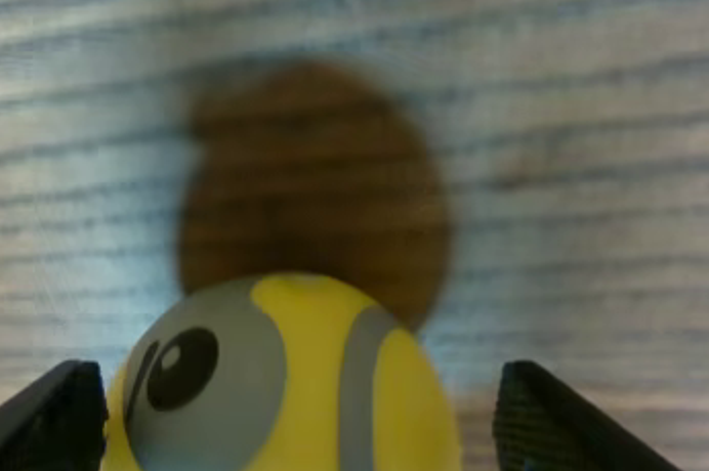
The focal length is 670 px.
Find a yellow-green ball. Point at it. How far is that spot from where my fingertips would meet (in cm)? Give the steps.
Where the fingertips would meet: at (287, 399), depth ~ 9.5 cm
Yellow-green ball: at (283, 420), depth ~ 8.8 cm
Ahead = object depth - fingertip depth = 8.8 - 9.5 = -0.7 cm
Right of the fingertips ~ -0.1 cm
Down from the fingertips ~ 0.1 cm
Straight-line distance = sqrt(ahead**2 + right**2 + down**2) = sqrt((-0.7)**2 + (-0.1)**2 + 0.1**2) = 0.7 cm
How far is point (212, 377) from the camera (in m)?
0.09
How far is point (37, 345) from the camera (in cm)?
14.4
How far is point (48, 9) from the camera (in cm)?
10.7
